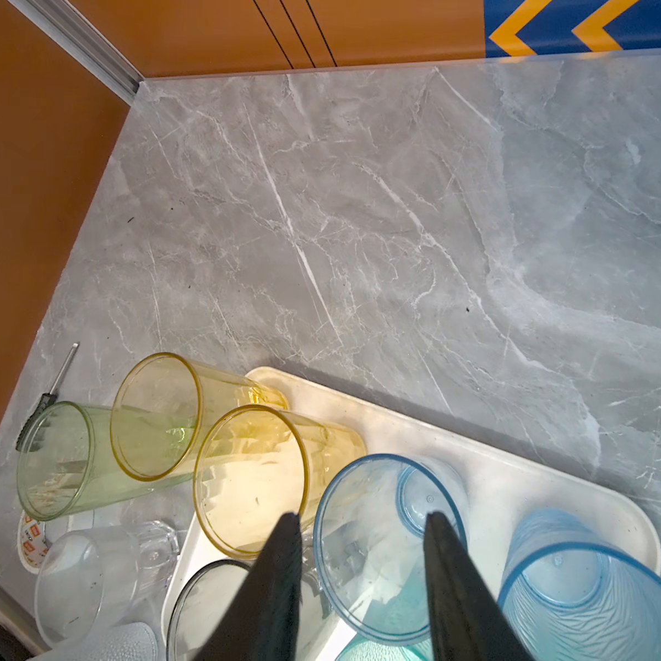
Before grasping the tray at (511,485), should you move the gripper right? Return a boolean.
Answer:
True
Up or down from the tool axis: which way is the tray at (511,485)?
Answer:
The gripper should go down.
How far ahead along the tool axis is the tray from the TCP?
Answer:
It's 149mm.
